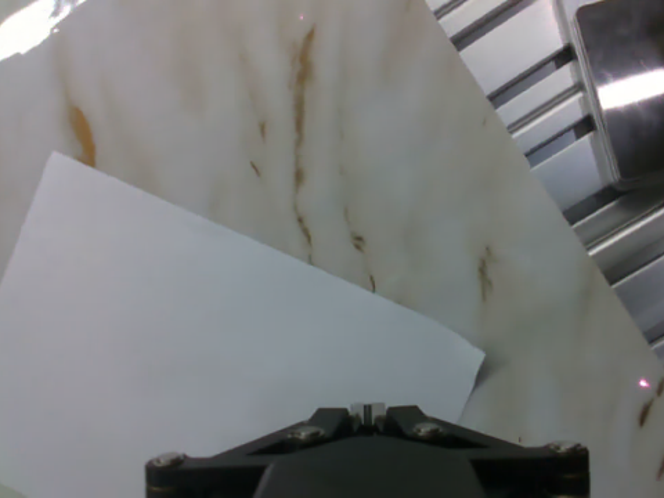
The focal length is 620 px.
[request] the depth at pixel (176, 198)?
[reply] The distance between the camera and pixel (176, 198) comes out to 15.4in.
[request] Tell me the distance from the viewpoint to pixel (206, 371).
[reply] In this image, the depth of pixel (206, 371) is roughly 15.3in.
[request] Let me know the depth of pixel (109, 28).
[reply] Relative to the camera, pixel (109, 28) sits at a depth of 15.6in.
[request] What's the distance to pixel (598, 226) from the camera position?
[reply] The distance between the lens and pixel (598, 226) is 13.4in.
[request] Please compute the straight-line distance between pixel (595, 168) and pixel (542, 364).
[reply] The 3D distance between pixel (595, 168) and pixel (542, 364) comes to 4.5in.
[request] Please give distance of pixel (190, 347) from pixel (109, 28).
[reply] The 3D distance between pixel (190, 347) and pixel (109, 28) comes to 8.0in.
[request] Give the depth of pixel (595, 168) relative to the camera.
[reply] Relative to the camera, pixel (595, 168) sits at a depth of 13.4in.
